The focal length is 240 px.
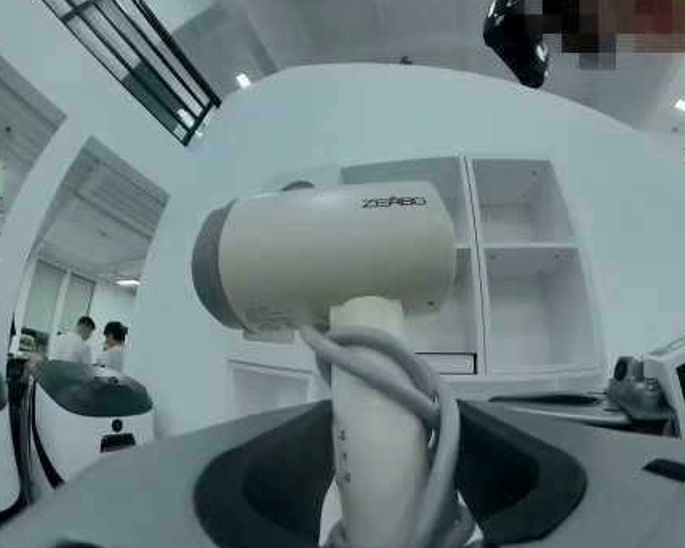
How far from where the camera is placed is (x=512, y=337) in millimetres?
632

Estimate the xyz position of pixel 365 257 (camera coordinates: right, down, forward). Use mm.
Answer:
(9, -7, 98)

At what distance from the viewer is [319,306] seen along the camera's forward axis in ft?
0.339

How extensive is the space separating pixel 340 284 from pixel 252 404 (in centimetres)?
81.9

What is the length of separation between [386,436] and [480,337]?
49.8 centimetres

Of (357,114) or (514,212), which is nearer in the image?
(514,212)

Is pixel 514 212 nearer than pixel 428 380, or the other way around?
pixel 428 380

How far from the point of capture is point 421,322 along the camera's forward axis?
75.6 centimetres

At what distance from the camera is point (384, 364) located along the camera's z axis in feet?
0.279

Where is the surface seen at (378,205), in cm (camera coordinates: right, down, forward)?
(1.5, -2.9, 10.1)

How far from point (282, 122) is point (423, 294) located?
1834mm

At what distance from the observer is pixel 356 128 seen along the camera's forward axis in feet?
4.036

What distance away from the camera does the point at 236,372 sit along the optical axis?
69.9 centimetres

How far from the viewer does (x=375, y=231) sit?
9.8 cm

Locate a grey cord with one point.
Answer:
(445, 457)

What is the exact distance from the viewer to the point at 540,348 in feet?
1.917

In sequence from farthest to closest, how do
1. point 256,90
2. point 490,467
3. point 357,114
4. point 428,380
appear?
point 256,90
point 357,114
point 428,380
point 490,467

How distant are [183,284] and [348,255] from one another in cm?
151.8
